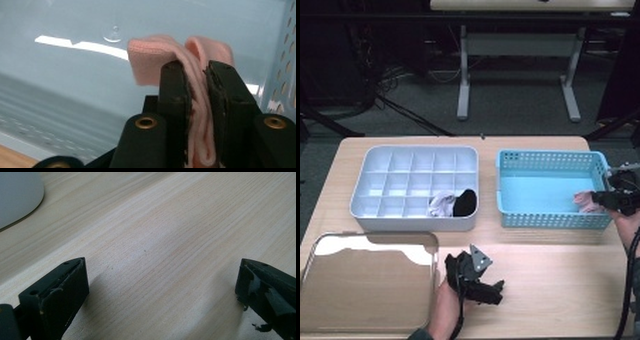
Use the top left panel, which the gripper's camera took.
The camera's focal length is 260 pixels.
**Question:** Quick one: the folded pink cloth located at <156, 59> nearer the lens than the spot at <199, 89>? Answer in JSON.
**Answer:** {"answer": false}

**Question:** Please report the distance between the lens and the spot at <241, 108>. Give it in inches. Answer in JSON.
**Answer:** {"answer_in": 2.9}

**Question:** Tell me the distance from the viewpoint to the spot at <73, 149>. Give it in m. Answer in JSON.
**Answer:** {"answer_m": 0.195}

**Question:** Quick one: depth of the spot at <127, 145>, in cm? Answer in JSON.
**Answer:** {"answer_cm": 6.5}

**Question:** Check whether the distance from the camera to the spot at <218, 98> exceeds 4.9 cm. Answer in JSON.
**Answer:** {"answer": true}

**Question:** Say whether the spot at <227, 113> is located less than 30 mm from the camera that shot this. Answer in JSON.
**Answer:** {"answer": false}

